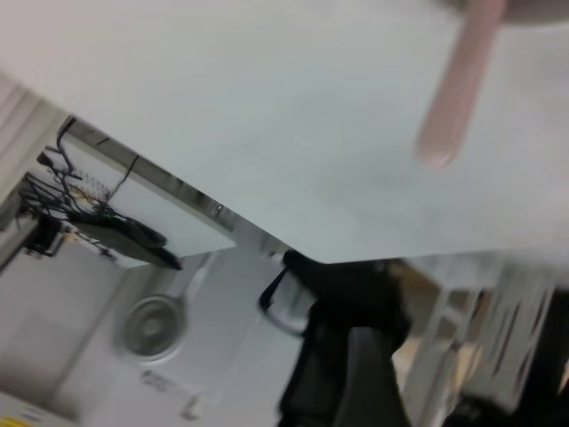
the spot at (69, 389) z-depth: 220.7 cm.
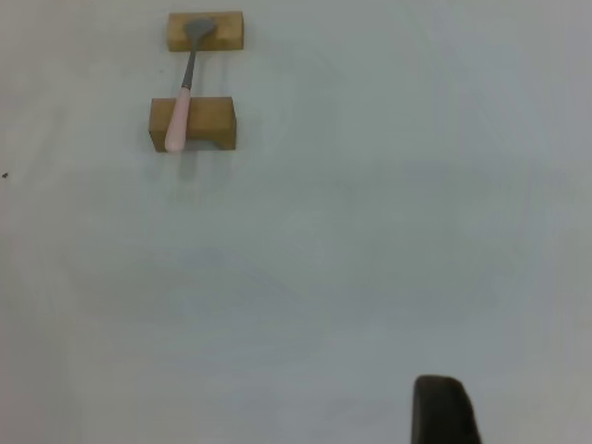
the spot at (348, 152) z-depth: 56.6 cm.
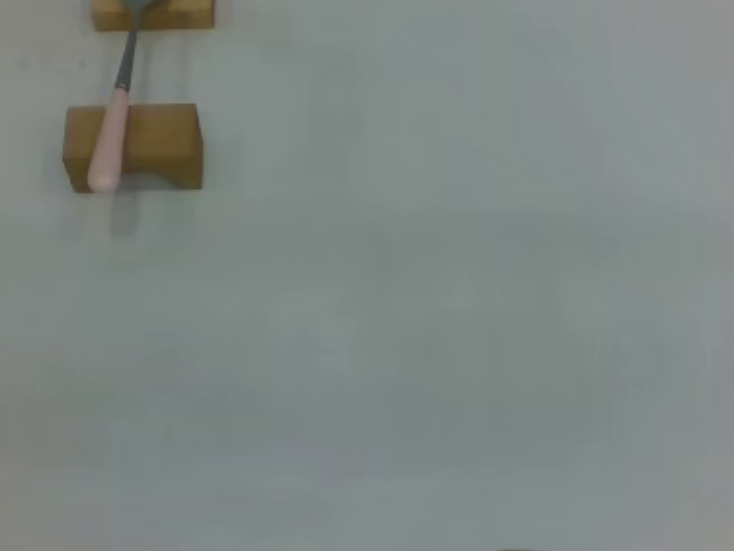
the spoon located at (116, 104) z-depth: 55.1 cm.
